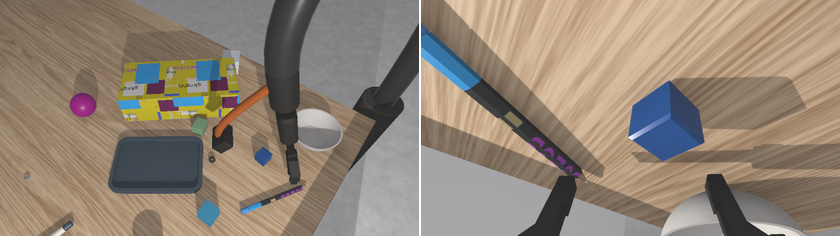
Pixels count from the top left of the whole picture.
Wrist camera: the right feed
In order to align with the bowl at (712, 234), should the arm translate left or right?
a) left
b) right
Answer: b)
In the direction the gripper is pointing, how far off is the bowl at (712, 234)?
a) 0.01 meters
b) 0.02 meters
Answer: b)
